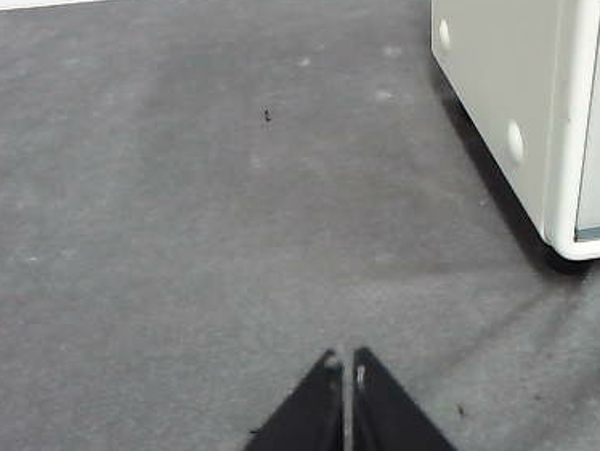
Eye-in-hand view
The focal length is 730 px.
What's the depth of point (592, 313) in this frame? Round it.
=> 29 cm
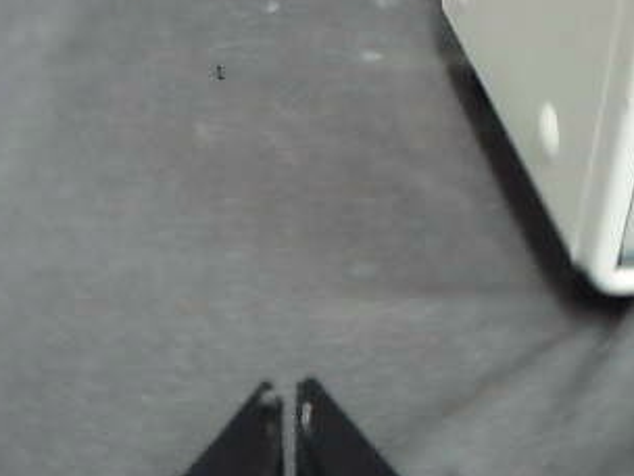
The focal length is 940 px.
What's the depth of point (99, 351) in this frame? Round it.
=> 30 cm
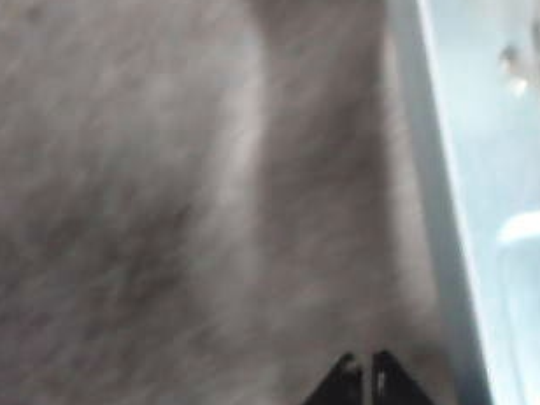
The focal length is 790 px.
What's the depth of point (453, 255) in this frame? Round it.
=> 10 cm
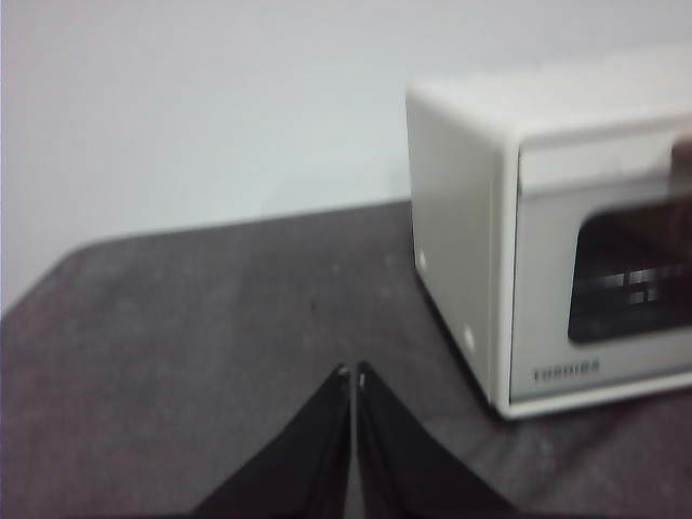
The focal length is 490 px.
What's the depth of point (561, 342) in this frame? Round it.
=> 28 cm
